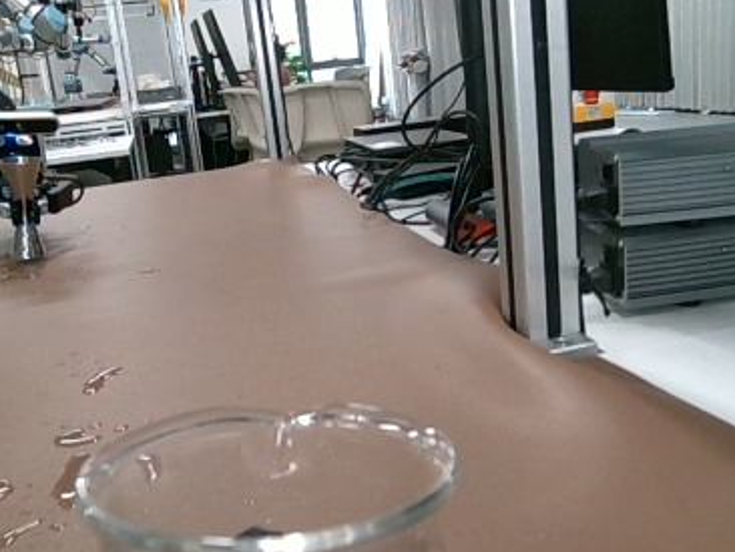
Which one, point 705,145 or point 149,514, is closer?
point 149,514

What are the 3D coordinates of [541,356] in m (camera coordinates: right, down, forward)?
(0.112, 0.052, 0.507)

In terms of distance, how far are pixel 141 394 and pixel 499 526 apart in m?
0.276

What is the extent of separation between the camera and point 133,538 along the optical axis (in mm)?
100

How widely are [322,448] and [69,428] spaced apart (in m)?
0.386

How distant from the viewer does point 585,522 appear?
0.333m

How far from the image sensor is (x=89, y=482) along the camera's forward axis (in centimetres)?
11.3

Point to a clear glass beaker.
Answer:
[264,544]

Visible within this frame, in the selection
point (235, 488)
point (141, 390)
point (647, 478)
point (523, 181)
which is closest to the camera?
point (235, 488)

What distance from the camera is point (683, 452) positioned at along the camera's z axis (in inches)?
14.84

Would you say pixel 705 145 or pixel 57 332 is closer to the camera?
pixel 705 145

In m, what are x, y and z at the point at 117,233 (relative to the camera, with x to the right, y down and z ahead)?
(-0.342, -0.058, 1.058)

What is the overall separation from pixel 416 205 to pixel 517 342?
584 mm

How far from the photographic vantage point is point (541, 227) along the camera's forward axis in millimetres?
487

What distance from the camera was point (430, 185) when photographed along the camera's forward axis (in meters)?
1.137

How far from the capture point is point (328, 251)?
0.833 m

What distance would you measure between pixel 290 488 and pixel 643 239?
0.488 meters

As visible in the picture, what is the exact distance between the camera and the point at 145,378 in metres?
0.544
